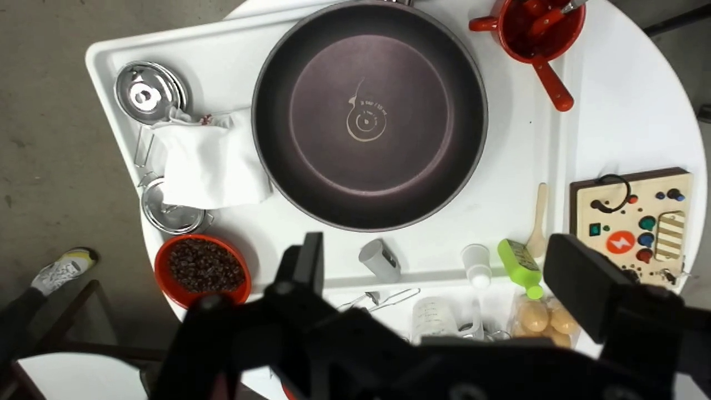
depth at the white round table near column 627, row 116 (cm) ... 56.2
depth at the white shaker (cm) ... 61.9
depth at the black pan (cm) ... 58.3
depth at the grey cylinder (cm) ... 64.3
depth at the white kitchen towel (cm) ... 59.8
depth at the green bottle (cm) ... 57.4
